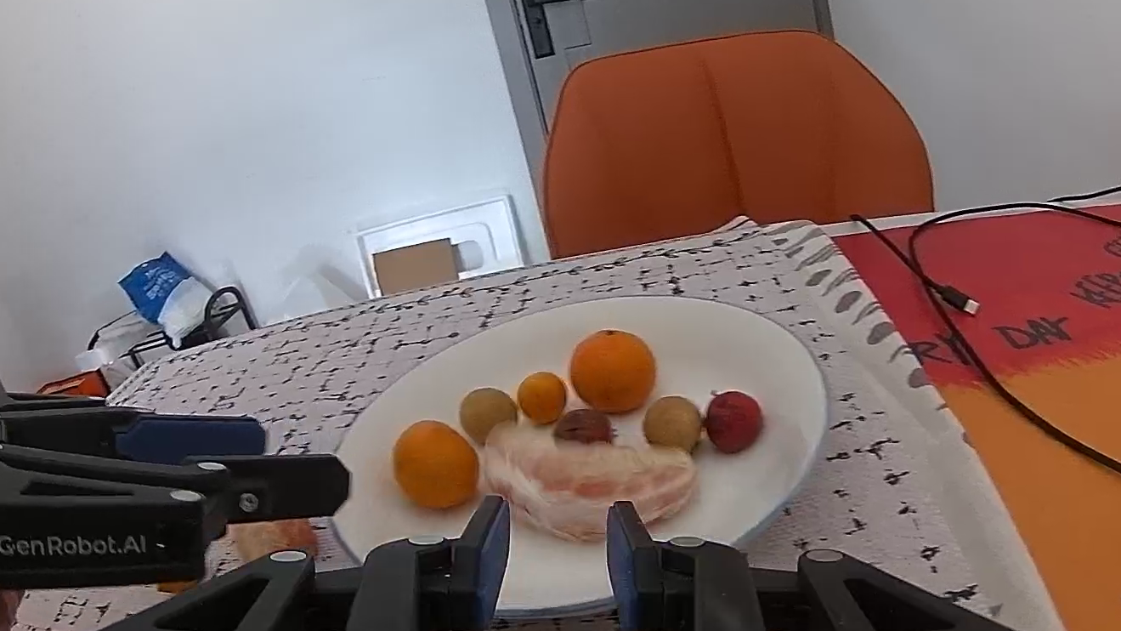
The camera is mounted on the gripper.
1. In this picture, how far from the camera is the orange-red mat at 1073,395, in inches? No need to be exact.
Estimated at 9 in.
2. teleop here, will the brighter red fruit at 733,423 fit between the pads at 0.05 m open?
yes
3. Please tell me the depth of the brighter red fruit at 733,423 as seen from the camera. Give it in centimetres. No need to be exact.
Roughly 25 cm from the viewpoint.
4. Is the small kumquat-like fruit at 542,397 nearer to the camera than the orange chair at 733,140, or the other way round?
I'd say the small kumquat-like fruit.
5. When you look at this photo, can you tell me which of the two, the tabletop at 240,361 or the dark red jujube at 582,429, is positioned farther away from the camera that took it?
My answer is the tabletop.
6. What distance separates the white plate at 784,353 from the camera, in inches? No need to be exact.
Roughly 10 in from the viewpoint.
